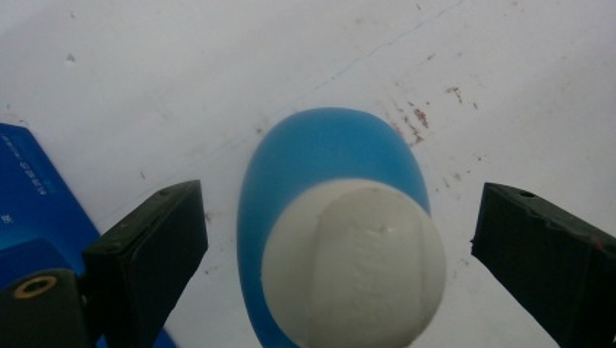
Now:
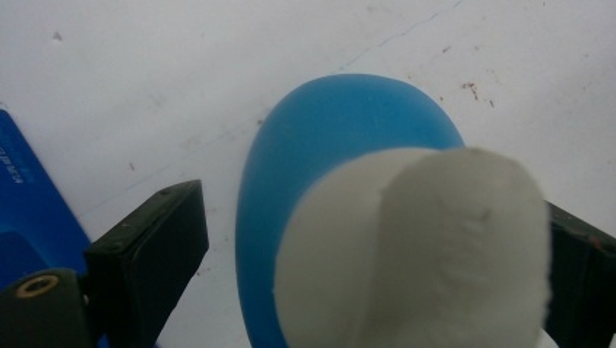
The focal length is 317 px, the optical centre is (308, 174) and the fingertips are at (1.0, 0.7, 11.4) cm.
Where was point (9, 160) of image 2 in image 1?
[33, 173]
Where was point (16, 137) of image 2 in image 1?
[37, 151]
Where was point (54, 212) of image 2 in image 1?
[74, 219]
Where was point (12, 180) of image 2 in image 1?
[37, 192]
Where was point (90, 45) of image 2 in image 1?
[101, 65]
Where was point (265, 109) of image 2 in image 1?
[263, 118]
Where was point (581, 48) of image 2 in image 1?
[559, 50]
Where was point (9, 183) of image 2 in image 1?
[34, 195]
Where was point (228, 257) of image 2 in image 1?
[233, 257]
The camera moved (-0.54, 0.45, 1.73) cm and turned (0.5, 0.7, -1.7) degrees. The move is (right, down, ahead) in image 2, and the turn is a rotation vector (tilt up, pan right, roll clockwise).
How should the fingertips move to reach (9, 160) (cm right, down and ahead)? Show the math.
Same point in image 1: (33, 173)
Lens distortion: small
Without the rotation = (33, 173) rotated by (-0.5, -0.7, 1.7) degrees = (26, 167)
Shift in x = 26 - 9 = 17 px
Pixels from centre = 26 - 308 = -282 px
Depth = (focal length * move right - pixels from centre * move ahead) / shift = (317 * (-0.54) - (-282) * 1.73) / 17 = (-171.18 - (-487.86)) / 17 = 316.68 / 17 = 18.6 cm
Right of the camera ~ -17.8 cm
Down from the camera ~ -0.9 cm
Offset = (right, down, depth) - fingertips = (-17.8, -0.9, 18.6) - (1.0, 0.7, 11.4) = (-18.8, -1.6, 7.2) cm
Between the fingers? no
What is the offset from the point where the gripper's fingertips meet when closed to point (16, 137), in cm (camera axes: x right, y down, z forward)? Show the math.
Same point in image 1: (37, 151)
Lens distortion: small
Without the rotation = (37, 151) rotated by (-0.5, -0.7, 1.7) degrees = (31, 145)
Shift in x = 31 - 16 = 15 px
Pixels from centre = 31 - 308 = -277 px
Depth = (focal length * move right - pixels from centre * move ahead) / shift = (317 * (-0.54) - (-277) * 1.73) / 15 = (-171.18 - (-479.21)) / 15 = 308.03 / 15 = 20.5 cm
Right of the camera ~ -19.1 cm
Down from the camera ~ -2.5 cm
Offset = (right, down, depth) - fingertips = (-19.1, -2.5, 20.5) - (1.0, 0.7, 11.4) = (-20.1, -3.2, 9.1) cm
Between the fingers? no
